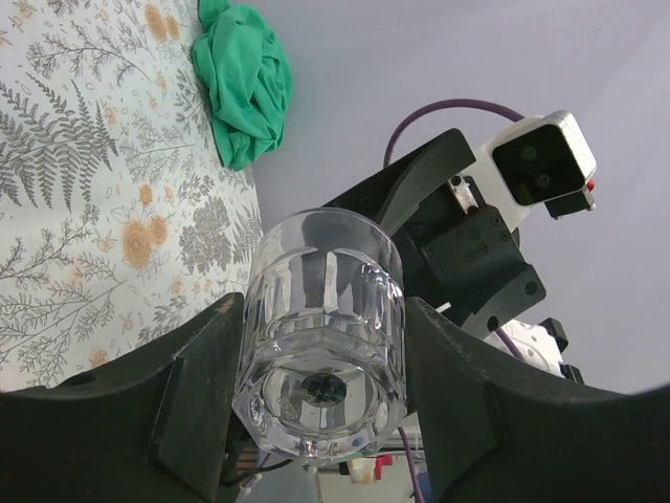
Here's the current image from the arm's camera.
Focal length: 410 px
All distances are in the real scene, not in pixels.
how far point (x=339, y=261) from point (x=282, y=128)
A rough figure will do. Estimated: 59 centimeters.
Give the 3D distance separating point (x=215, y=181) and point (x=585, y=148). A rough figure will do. 47 centimeters or so.
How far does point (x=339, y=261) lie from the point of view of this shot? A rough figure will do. I'd say 13 centimeters.
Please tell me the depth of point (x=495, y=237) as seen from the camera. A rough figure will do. Roughly 23 centimeters from the viewpoint.
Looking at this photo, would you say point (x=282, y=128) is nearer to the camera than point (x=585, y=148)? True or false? false
